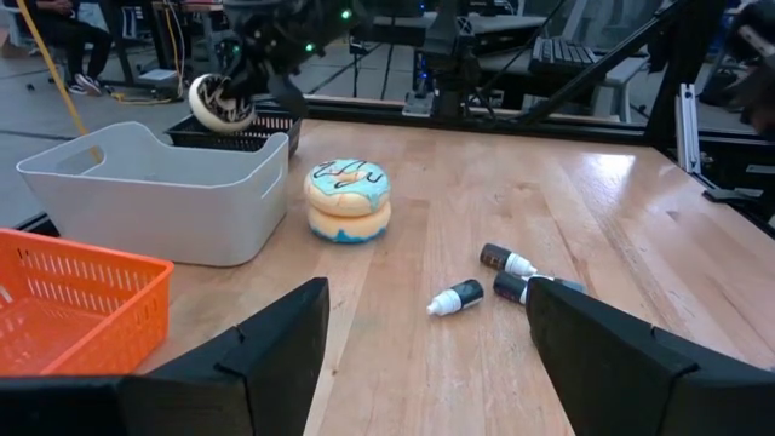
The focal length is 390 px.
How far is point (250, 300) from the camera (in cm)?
31.0
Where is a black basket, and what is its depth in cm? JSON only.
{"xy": [189, 133], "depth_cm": 48.1}
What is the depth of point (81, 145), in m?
0.368
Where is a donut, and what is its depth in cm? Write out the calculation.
Position in the image: (345, 183)
Endpoints: (304, 188), (390, 188)
Size in the image = 390 - 304 = 86 px
Physical size ≈ 8.1 cm
Depth = focal length × physical size / size in the image = 390 × 8.1 / 86 = 36.7 cm
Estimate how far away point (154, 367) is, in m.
0.252
